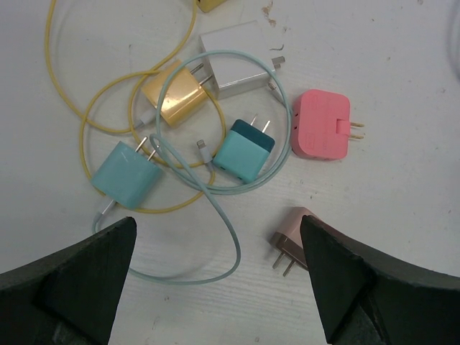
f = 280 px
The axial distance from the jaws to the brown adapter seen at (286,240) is 38 mm.
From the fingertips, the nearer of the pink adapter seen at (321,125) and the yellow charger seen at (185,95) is the yellow charger.
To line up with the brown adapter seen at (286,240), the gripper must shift right.
